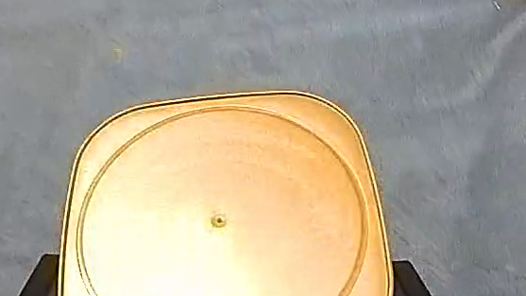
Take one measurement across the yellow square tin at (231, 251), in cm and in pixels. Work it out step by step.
Real span: about 6.2 cm
Endpoints: (60, 266), (386, 239)
Apparent span = sqrt((386 - 60)^2 + (266 - 239)^2) = 327 px
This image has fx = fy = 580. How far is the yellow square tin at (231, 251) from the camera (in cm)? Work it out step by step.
Depth = focal length * real span / apparent span = 580 * 6.2 / 327 = 11.0 cm
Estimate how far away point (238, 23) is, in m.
0.28
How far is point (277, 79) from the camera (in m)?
0.24
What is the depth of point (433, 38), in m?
0.24
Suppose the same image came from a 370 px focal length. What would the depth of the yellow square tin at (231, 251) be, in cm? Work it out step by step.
Depth = focal length * real span / apparent span = 370 * 6.2 / 327 = 7.0 cm
